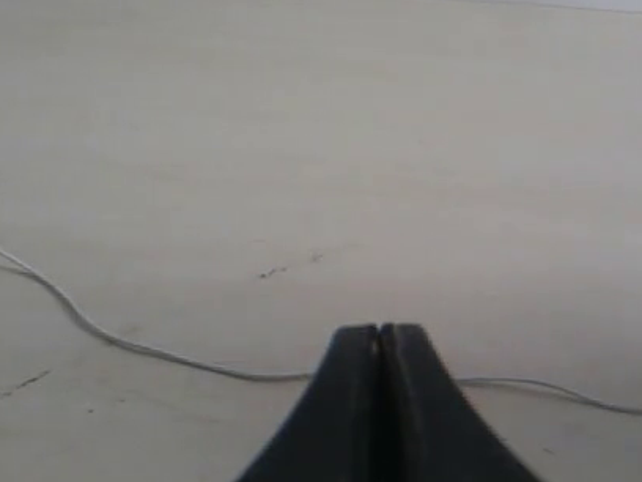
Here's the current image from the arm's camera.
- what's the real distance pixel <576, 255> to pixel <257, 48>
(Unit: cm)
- Roughly 28.3 centimeters
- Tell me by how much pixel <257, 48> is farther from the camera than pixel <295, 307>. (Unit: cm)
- Roughly 19.6 centimeters
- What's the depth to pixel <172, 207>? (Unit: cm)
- Roughly 41.7 centimeters
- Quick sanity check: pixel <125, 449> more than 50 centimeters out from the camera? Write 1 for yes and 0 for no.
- 0
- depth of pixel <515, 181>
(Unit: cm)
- Roughly 45.1 centimeters
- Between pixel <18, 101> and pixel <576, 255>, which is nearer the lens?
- Pixel <576, 255>
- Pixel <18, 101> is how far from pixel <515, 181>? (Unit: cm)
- Roughly 30.8 centimeters
